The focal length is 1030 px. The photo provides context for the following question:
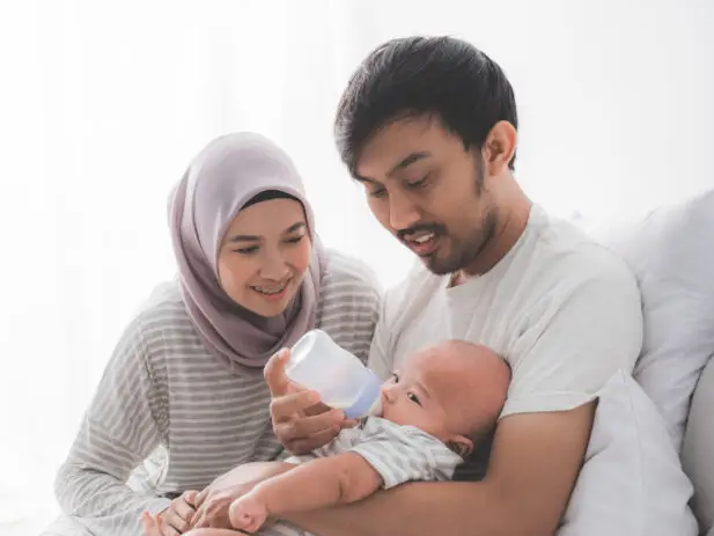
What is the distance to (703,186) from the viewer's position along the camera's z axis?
5.53 ft

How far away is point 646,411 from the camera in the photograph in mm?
1414

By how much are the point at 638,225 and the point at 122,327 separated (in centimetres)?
170

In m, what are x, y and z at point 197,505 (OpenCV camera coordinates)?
(-0.24, 0.36, 1.53)

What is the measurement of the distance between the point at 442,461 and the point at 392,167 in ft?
1.40

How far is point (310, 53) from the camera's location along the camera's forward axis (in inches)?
115

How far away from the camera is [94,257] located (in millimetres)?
2849

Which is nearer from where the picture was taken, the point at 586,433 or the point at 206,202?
the point at 586,433

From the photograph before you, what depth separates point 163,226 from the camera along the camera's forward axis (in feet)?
9.48

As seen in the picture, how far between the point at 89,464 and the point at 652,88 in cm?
116

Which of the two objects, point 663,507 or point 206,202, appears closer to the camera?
point 663,507

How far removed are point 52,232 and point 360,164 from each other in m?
1.49

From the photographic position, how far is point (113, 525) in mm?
1669

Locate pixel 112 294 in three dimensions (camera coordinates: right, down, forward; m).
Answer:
(-0.69, 0.07, 2.86)

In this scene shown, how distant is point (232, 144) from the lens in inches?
68.8

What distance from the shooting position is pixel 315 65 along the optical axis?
9.65 ft

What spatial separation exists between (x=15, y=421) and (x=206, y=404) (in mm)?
1276

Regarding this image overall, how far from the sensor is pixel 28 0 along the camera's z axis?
2.70 meters

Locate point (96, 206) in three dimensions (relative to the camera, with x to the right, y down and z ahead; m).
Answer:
(-0.72, -0.17, 2.81)

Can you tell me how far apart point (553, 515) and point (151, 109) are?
1.84 metres
